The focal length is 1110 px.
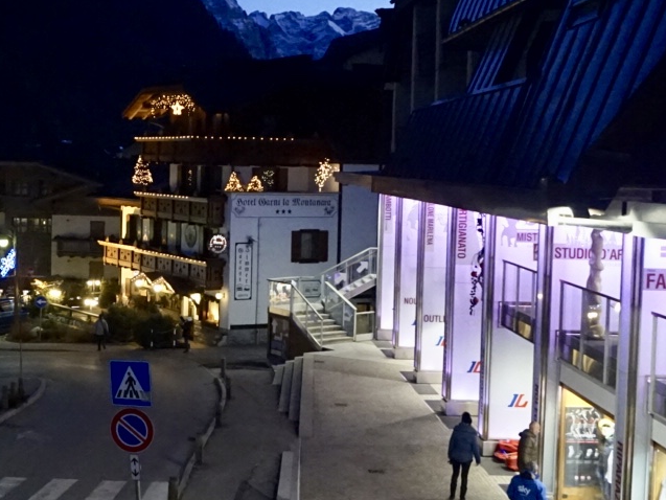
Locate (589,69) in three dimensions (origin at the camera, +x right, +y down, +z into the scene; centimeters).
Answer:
(317, -229, 1480)

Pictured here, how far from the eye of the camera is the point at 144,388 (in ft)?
49.0

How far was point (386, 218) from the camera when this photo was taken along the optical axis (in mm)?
34703

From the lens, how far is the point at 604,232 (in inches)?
643

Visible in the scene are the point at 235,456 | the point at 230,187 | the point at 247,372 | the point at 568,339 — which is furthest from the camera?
the point at 230,187

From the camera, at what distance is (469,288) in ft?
83.1

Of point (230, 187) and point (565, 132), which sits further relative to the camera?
point (230, 187)

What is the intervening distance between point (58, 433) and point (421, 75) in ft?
43.6

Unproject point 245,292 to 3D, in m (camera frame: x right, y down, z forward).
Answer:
(-4.37, 2.10, 55.22)

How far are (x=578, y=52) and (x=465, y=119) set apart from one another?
577 cm

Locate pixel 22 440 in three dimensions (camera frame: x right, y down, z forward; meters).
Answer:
(-7.26, 4.51, 25.52)

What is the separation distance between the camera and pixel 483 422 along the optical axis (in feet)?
74.6

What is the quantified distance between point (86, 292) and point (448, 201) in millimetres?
49826

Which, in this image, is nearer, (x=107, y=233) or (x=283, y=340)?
(x=283, y=340)

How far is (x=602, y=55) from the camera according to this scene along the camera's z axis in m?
14.5

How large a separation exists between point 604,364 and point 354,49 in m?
33.0

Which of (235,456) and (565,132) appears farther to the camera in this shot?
(235,456)

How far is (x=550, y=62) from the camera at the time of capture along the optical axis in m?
16.6

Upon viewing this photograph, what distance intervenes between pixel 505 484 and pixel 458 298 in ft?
20.4

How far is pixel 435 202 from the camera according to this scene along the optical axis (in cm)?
2138

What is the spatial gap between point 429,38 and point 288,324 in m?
15.8

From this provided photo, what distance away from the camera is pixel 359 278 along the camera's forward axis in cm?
4324

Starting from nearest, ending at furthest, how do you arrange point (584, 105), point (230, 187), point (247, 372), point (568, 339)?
point (584, 105) < point (568, 339) < point (247, 372) < point (230, 187)
